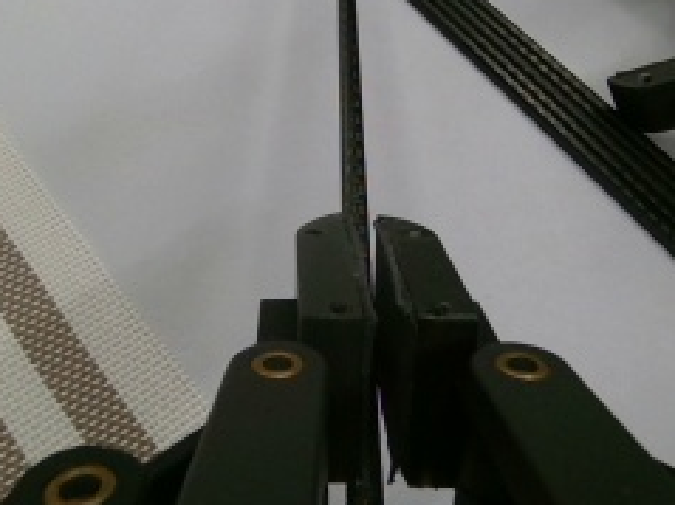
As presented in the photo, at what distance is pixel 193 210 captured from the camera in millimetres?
164

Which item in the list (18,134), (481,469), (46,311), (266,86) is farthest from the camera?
(266,86)

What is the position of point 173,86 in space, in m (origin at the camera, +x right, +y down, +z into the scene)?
(-0.050, -0.051, 0.182)

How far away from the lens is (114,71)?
0.590 ft

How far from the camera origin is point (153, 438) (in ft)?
0.45

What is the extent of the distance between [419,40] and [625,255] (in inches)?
3.80

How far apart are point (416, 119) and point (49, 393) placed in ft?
0.43

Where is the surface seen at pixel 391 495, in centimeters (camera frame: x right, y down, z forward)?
(1.2, 5.4, 13.8)

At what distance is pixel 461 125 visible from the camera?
0.20 m

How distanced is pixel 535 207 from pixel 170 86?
0.380ft

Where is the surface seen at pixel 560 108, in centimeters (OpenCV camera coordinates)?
(7.3, -4.7, 20.3)

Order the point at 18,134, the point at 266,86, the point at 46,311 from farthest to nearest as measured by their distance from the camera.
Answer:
the point at 266,86
the point at 18,134
the point at 46,311

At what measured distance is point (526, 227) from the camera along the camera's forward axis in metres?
0.18

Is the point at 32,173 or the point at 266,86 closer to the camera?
the point at 32,173

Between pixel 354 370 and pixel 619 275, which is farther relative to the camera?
pixel 619 275

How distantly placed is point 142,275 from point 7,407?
43 millimetres

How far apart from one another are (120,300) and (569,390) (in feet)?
0.37

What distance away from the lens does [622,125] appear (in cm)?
20.5

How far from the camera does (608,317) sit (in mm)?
175

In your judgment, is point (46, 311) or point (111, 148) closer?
point (46, 311)

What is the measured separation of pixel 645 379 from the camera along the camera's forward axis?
0.17 metres

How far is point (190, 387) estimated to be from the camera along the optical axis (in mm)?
143

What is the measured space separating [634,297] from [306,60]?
122 mm
